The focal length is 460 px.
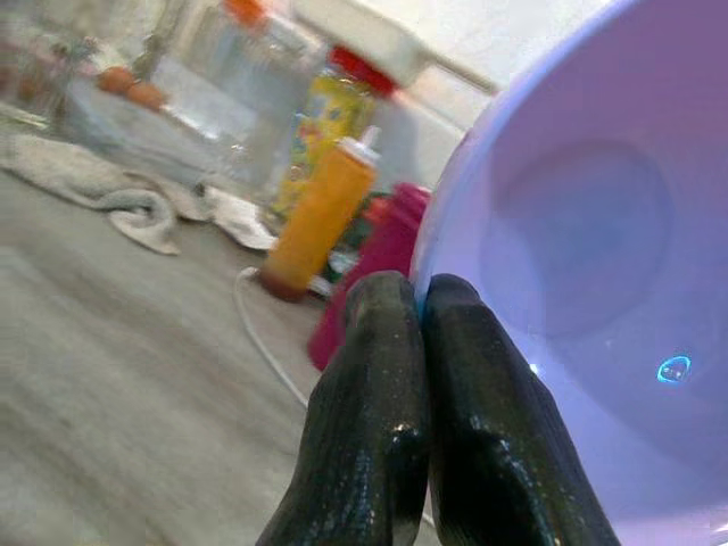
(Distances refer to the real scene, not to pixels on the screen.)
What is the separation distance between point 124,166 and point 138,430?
28.7 cm

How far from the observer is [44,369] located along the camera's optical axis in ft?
0.72

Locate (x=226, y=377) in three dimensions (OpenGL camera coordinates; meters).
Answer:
(-0.089, -0.072, -0.295)

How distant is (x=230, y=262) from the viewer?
445 mm

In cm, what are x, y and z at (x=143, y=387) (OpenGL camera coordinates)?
(-12.0, -6.6, -24.7)

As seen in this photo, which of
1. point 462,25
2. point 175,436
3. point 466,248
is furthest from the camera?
point 462,25

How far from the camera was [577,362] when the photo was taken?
14.1 centimetres

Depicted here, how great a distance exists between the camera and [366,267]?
1.158ft

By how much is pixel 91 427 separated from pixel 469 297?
0.20 m

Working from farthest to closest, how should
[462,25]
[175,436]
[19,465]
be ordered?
[462,25] → [175,436] → [19,465]

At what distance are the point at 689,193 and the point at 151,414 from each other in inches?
9.68

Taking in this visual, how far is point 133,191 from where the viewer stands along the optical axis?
39.3cm

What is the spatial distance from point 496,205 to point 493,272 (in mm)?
19

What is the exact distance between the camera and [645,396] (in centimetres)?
14.1

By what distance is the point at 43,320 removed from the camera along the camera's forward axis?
9.73 inches

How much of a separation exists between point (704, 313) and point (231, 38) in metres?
0.71

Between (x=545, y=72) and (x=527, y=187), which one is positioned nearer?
(x=545, y=72)

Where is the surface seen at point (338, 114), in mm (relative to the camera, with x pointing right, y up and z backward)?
(-36, 196, -599)

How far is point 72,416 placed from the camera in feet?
0.68

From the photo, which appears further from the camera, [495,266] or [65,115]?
[65,115]

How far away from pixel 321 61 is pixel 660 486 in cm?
59.0

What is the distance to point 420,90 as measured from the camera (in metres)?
0.61

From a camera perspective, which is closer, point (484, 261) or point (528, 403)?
point (528, 403)
